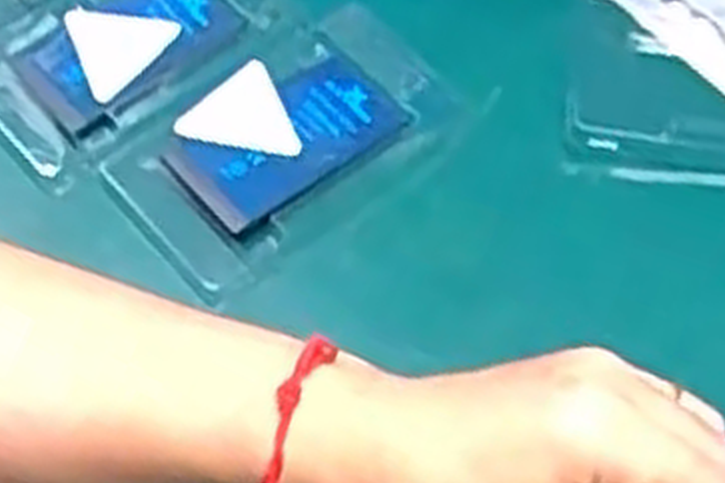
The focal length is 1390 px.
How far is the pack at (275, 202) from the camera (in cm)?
53.5
